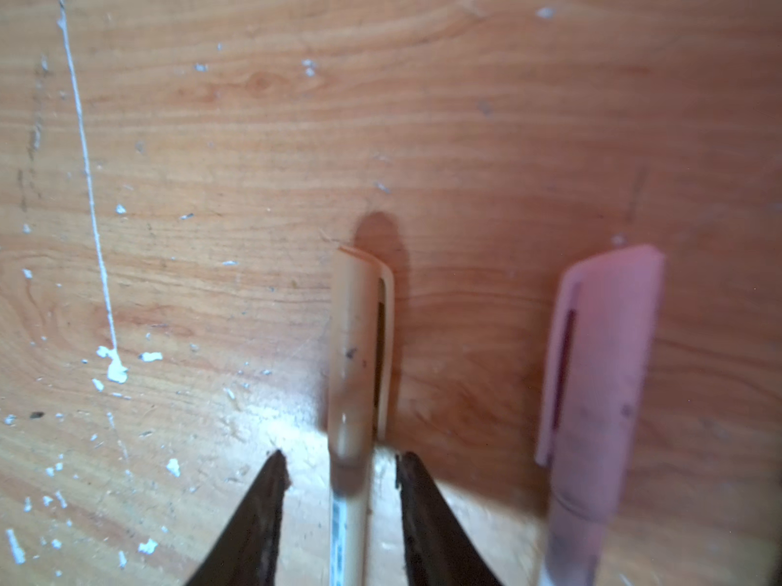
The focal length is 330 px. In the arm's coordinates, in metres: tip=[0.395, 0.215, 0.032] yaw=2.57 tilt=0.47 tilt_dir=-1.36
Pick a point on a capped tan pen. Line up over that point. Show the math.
Capped tan pen: pixel (351, 396)
Spot straight below the gripper: (340, 467)
Offset right in the image ≈ 0.003 m
Offset up in the image ≈ 0.021 m
Image right, in the arm's axes = (cos(yaw), sin(yaw)) = (cos(2.57), sin(2.57)) = (-0.841, 0.541)
Image up, in the arm's axes = (-sin(yaw), cos(yaw)) = (-0.541, -0.841)
Move = offset right * image right + offset up * image up = 0.003 * (-0.841, 0.541) + 0.021 * (-0.541, -0.841) = (-0.014, -0.016) m
Target = tip + move = (0.395, 0.215) + (-0.014, -0.016) = (0.381, 0.199) m
Length of the move = sqrt((-0.014)^2 + (-0.016)^2) = 0.021 m
Lined up before moving (within 0.02 m)? 0.021 >= 0.02, so no
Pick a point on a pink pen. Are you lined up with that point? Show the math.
Pink pen: pixel (596, 380)
Spot straight below the gripper: (340, 467)
Offset right in the image ≈ 0.059 m
Offset up in the image ≈ 0.033 m
Image right, in the arm's axes = (cos(yaw), sin(yaw)) = (cos(2.57), sin(2.57)) = (-0.841, 0.541)
Image up, in the arm's axes = (-sin(yaw), cos(yaw)) = (-0.541, -0.841)
Move = offset right * image right + offset up * image up = 0.059 * (-0.841, 0.541) + 0.033 * (-0.541, -0.841) = (-0.067, 0.004) m
Target = tip + move = (0.395, 0.215) + (-0.067, 0.004) = (0.328, 0.219) m
Length of the move = sqrt((-0.067)^2 + 0.004^2) = 0.067 m
Lined up (within 0.02 m)? 0.067 >= 0.02, so no
